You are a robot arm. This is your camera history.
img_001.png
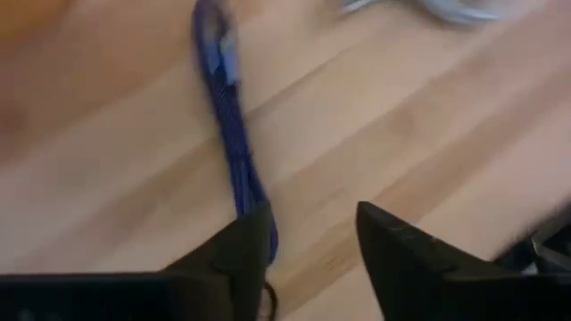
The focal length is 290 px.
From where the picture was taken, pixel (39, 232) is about 16.4 centimeters away.
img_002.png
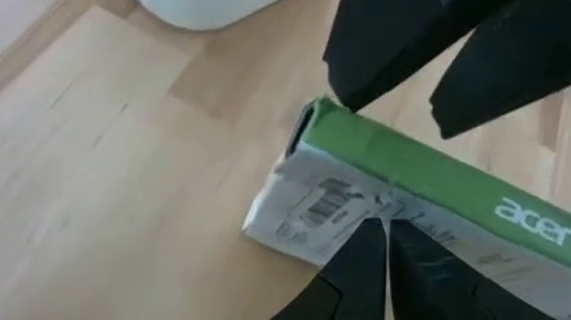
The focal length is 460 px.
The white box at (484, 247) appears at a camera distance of 10.0 centimeters.
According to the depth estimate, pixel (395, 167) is 9.6 centimeters from the camera.
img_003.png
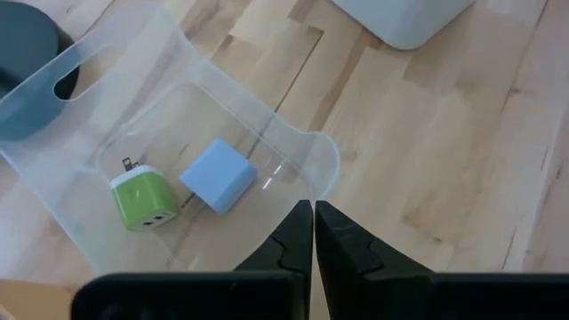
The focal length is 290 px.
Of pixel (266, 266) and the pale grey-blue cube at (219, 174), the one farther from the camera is the pale grey-blue cube at (219, 174).
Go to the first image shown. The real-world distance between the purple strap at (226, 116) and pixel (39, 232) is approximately 12.7 centimeters.
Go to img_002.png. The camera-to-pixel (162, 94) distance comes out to 18.5 centimeters.
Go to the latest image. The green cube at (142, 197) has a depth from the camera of 20.3 centimeters.
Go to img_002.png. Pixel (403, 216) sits 10.4 centimeters from the camera.
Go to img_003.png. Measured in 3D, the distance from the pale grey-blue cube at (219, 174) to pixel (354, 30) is 19.6 centimeters.
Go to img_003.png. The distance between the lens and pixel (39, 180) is 25.3 centimeters.
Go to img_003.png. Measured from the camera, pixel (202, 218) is 23.4 centimeters away.
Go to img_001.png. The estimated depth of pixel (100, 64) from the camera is 15.5 centimeters.
